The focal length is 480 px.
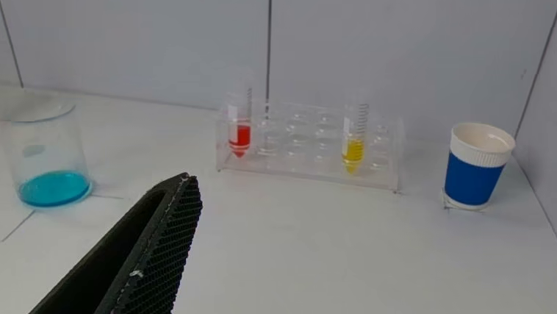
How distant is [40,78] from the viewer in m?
0.839

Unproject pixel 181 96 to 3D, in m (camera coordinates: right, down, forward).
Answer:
(-0.150, -0.094, 0.804)

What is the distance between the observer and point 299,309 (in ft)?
1.421

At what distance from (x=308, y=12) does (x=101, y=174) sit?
1.158 ft

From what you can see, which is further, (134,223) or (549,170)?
(549,170)

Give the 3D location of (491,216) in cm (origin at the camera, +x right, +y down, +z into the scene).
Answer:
(26.8, 7.4, 56.7)

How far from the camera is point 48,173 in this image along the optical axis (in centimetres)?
54.3

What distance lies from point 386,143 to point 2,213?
0.447 metres

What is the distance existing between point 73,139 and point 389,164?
36.9 cm

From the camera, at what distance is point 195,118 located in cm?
77.0

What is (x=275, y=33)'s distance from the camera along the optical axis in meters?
0.724

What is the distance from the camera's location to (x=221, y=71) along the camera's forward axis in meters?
0.771

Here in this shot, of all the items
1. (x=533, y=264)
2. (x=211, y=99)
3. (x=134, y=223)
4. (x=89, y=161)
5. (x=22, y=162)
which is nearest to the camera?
(x=134, y=223)

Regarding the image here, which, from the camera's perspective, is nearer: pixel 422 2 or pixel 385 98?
pixel 422 2

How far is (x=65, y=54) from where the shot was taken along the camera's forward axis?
80.8 cm

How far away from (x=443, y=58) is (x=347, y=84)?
146 millimetres

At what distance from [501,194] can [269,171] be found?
1.029 ft

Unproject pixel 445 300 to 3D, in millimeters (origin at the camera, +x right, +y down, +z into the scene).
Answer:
(164, 141, 443)

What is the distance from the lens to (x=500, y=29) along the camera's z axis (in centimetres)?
65.7

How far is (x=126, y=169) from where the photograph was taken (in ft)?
2.078

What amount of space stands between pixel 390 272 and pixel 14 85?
27.19 inches

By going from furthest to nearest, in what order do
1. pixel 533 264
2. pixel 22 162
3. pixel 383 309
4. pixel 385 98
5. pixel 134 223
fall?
pixel 385 98
pixel 22 162
pixel 533 264
pixel 383 309
pixel 134 223

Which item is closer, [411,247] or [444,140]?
[411,247]
